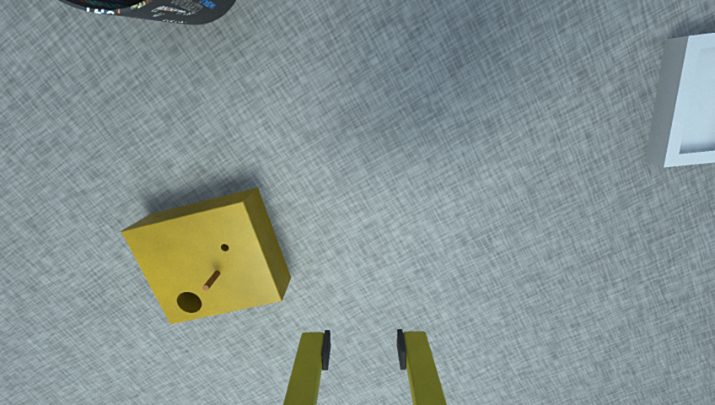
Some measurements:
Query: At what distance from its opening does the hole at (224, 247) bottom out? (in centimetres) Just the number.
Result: 0.6
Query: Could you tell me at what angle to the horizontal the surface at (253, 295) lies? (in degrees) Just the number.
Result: 0
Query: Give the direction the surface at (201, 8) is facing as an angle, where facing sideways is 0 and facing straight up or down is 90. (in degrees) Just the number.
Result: 6
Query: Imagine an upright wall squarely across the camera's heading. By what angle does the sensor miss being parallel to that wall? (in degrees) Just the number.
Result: 71
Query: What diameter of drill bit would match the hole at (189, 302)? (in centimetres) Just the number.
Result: 1.8
